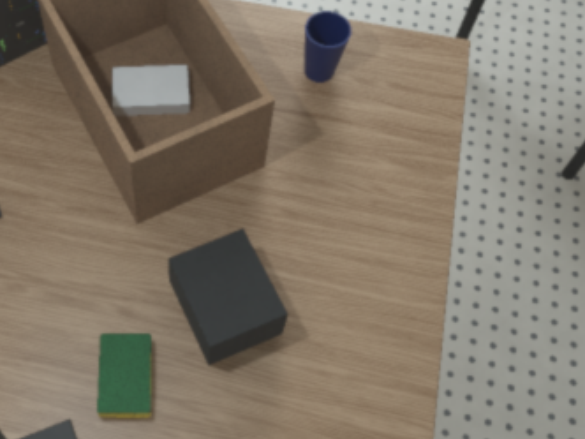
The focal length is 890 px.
Check the photo: how much farther is the cup at x=325, y=32 than the sponge at x=124, y=376? (Unit: centimeters) No need to be exact.
22 cm
Is the spot at x=143, y=129 or the box at x=226, y=297 the nearer one?
The box at x=226, y=297
I'd like the distance from the camera to the spot at x=258, y=272. (Unit: centimeters) No need to be exact.
111 cm
How far into the scene is the spot at x=157, y=36, counting from the camera? (Unit: centimeters) No need to be exact.
134 cm
Is the spot at x=198, y=64 nearer than 200 cm to the camera or not? Yes or no?
Yes
Give the 3D distance separating the sponge at x=124, y=376 and the cup at x=325, y=32. (Unit: centimeters) No need to be exact.
57 cm
In this picture, how far from the camera is the spot at x=85, y=2? (Unit: centimeters) No need to be exact.
121 cm
Camera-to-spot at x=147, y=164 range? (Unit: centimeters) No need to be exact.
108 cm
